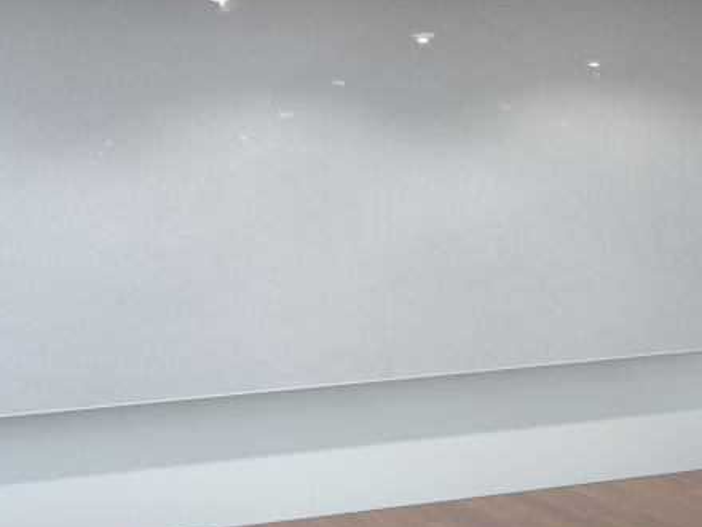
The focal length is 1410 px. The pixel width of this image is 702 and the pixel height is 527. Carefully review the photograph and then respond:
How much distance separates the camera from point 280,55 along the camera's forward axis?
8114mm

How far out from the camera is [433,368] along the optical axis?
8.32 m

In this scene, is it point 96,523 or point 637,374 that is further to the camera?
point 637,374

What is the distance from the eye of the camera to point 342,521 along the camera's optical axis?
444 cm

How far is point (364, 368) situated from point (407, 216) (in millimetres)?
919

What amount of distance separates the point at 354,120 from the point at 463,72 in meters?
0.73

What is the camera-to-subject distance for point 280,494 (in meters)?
8.30

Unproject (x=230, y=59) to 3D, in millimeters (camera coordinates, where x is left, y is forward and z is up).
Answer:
(678, 8054, 1152)

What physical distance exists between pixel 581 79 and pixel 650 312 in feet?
4.91

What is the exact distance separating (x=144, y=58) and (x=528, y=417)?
124 inches

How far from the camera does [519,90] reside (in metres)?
8.45

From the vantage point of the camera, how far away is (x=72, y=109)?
7.85 meters

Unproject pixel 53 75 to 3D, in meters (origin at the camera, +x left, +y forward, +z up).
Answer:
(1.62, 7.82, 1.02)

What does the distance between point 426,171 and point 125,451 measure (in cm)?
235

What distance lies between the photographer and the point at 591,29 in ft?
28.1

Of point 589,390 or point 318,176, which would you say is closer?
point 318,176

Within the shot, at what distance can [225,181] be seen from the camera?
804 centimetres

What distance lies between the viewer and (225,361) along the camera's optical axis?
803 cm

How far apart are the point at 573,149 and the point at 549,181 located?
0.25m

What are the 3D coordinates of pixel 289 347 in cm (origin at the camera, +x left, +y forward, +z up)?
(35, 812, -48)

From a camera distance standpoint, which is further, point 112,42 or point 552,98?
point 552,98
